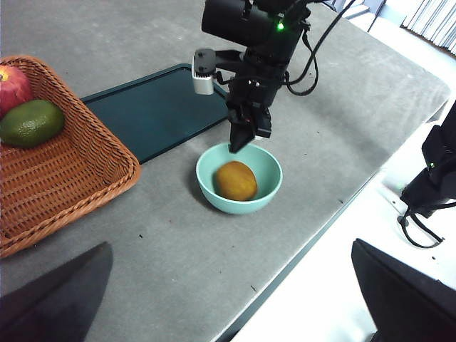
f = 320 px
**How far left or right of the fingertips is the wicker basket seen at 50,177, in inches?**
9.6 inches to the left

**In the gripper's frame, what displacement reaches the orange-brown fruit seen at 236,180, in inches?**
0.1 inches to the right, 4.0 inches down and 12.5 inches forward

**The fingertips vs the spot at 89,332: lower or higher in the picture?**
higher

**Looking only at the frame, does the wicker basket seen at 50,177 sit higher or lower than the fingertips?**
higher

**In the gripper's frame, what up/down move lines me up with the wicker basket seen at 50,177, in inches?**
3.4 inches down

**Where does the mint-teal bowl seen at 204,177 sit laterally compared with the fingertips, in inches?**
1.7 inches to the left

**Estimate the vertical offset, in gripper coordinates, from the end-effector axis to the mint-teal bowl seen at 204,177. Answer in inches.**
3.9 inches down

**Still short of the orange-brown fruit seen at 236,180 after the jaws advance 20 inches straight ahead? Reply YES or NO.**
NO

